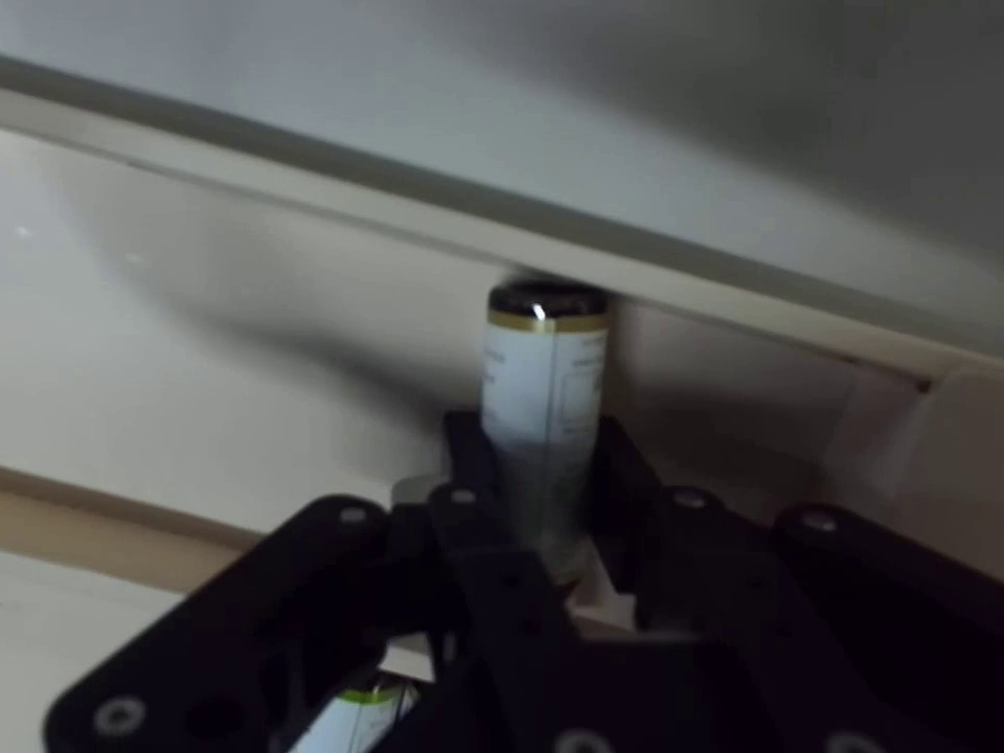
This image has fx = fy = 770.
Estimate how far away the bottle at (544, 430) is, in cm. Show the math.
Real size ~ 2.3 cm
Endpoints: (481, 425), (596, 435)
Size in pixels = sqrt((596 - 481)**2 + (435 - 425)**2) = 115 px
Distance from the camera = focal length * real size / size in pixels = 770 * 2.3 / 115 = 15.4 cm
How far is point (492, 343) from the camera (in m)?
0.152
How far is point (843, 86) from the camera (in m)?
0.159
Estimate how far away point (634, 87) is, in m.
0.160
